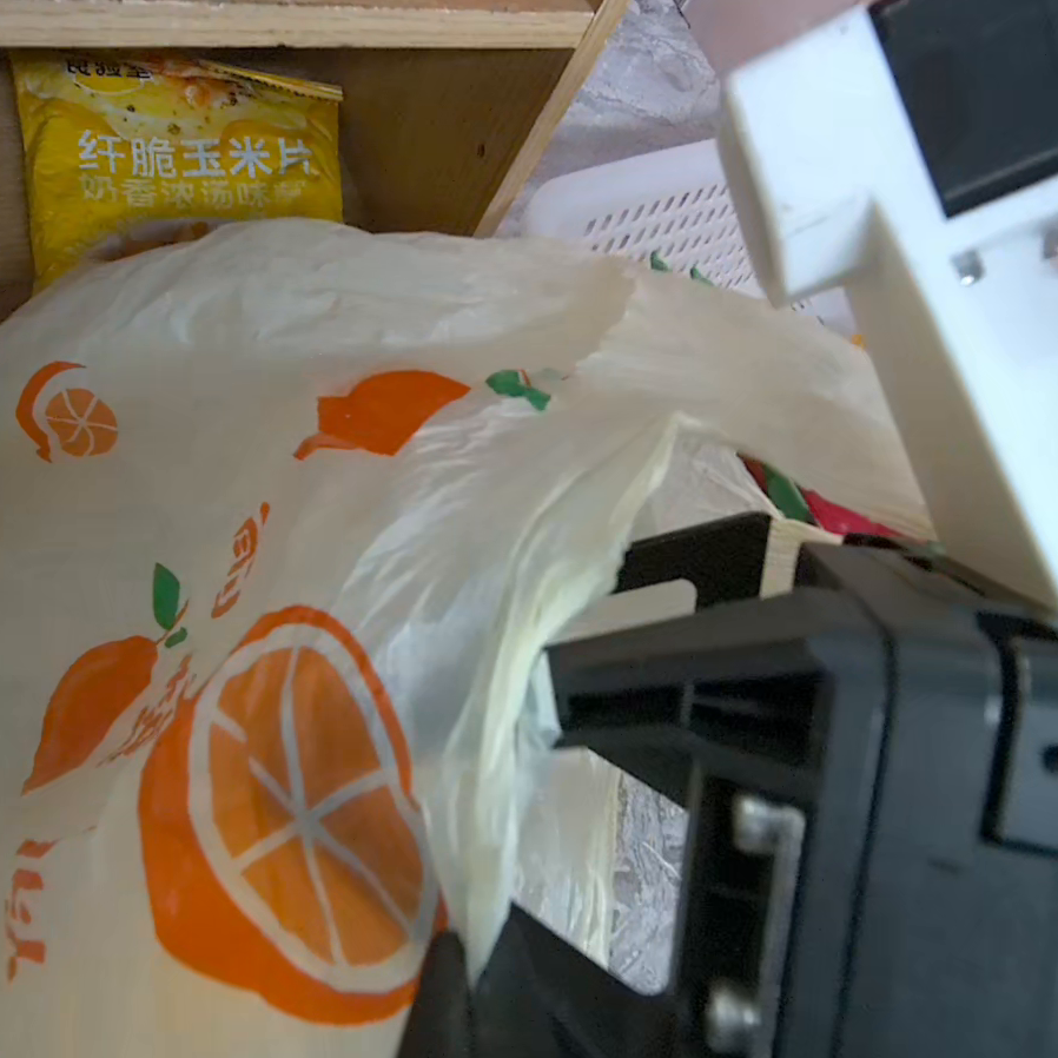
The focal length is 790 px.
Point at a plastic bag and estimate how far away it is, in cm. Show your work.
Location: (167, 149)
Endpoints: (26, 170), (337, 135)
Span in the image = √((337 − 26)² + (170 − 135)²) = 313 px
Physical span ≈ 12.4 cm
Distance = focal length × physical span / span in the image = 790 × 12.4 / 313 = 31.3 cm
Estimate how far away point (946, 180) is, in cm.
10.7
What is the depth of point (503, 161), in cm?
28.9
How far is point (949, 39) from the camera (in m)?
0.105
